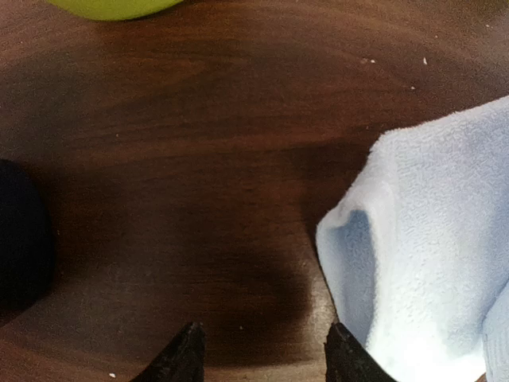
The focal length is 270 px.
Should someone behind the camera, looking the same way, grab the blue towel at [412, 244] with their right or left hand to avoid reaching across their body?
right
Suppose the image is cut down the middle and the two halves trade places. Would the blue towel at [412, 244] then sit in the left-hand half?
yes
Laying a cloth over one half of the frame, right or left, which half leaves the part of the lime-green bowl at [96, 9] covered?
left
